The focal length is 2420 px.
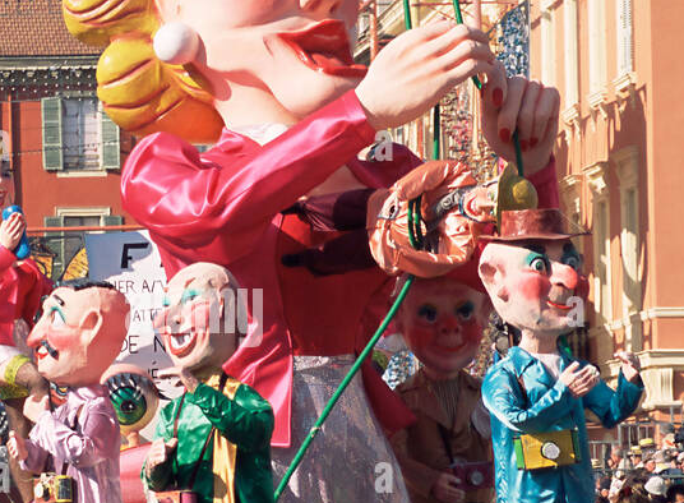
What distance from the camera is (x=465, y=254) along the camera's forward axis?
13.4 meters

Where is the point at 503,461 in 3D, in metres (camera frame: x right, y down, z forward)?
(0.81, 1.06, 12.25)

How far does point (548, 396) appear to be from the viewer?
39.6ft

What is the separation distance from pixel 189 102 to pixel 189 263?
1.40m

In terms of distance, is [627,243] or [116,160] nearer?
[627,243]

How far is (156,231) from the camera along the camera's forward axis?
560 inches

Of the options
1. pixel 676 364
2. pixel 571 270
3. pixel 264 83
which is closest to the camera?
pixel 571 270

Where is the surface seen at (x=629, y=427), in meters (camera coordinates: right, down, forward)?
(3.54, 2.16, 30.01)

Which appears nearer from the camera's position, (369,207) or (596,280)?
(369,207)

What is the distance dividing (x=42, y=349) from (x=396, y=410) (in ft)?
9.20

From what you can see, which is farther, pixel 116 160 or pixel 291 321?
pixel 116 160

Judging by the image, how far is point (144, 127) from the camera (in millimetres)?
15512

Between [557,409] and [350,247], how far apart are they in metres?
2.75

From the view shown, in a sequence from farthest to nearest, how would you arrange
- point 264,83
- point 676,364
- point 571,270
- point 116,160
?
point 116,160
point 676,364
point 264,83
point 571,270

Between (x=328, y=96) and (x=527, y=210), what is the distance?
2.12 metres

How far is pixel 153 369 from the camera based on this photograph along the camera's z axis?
15.6 meters

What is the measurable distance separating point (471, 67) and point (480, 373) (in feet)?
32.9

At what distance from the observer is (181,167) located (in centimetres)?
1429

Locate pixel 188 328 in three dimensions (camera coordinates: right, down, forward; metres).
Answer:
(-0.82, 0.41, 12.89)

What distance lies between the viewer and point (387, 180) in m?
15.0

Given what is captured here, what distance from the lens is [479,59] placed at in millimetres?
13264

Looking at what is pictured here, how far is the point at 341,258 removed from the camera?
47.6 ft

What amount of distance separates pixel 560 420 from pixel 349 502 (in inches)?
82.0
